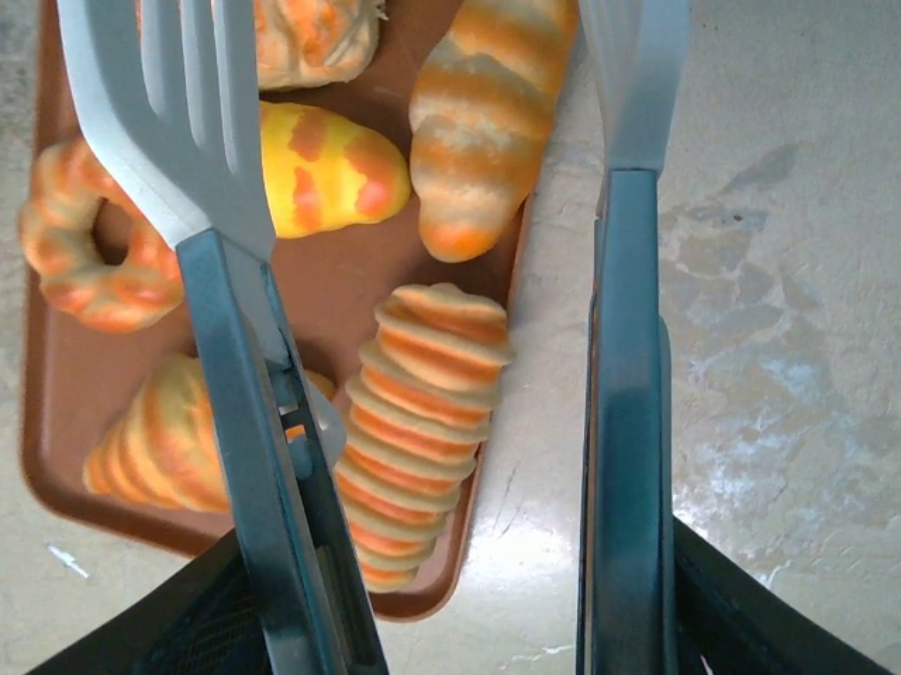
Would a robot be mistaken if it reported that the ridged horn appears left of the donut in the camera image? Return JSON.
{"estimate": "yes"}

Would a rightward sideways sweep of the gripper, in the camera's view, be the direction that could clip the donut? Return JSON.
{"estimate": "no"}

Turning the image 90 degrees clockwise, in which half would the brown tray near (57, 380) land, bottom or top? Return JSON.
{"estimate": "top"}

If the gripper is at the image centre, which way, left or right, must it move in the image to get away from the brown tray near (57, 380)? Return JSON.
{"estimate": "right"}

If the photo were rotated 90 degrees clockwise, which would be further left: the donut or the stripy roll? Return JSON.
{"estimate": "the donut"}

